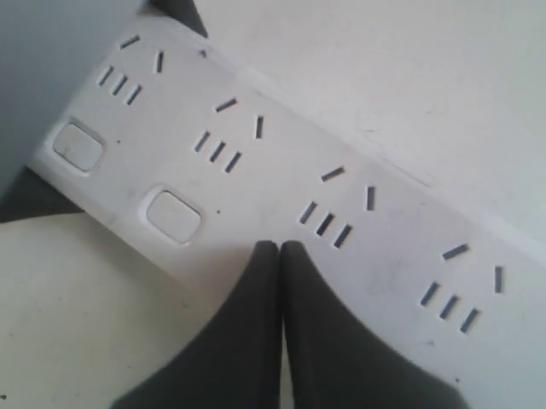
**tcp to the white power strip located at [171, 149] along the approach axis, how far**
roughly 3.6 cm

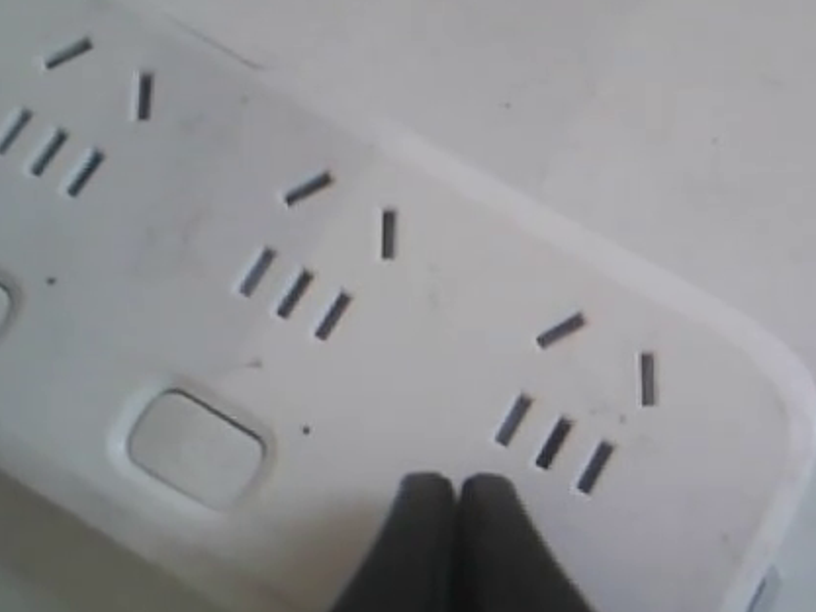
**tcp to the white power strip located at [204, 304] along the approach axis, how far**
roughly 1.8 cm

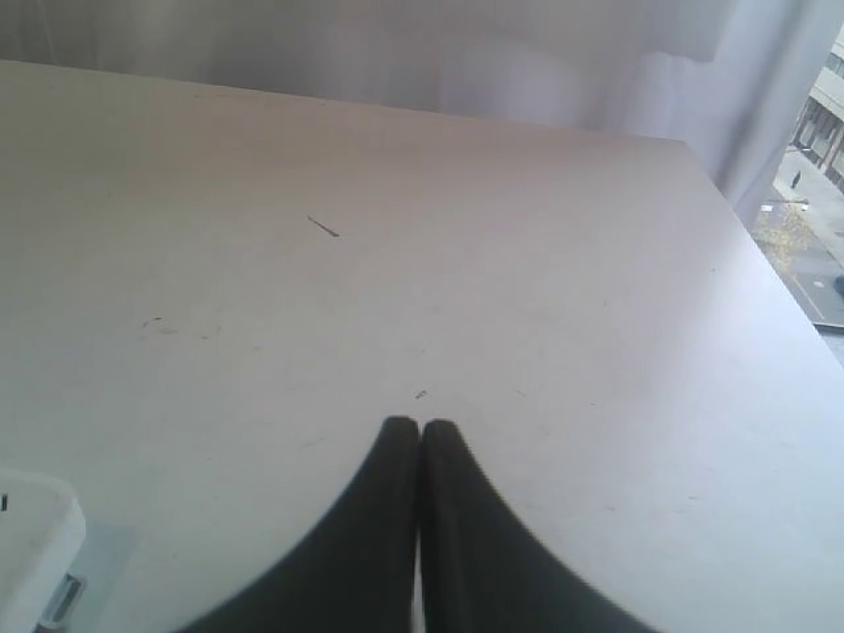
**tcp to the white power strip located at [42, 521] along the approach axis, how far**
roughly 9.8 cm

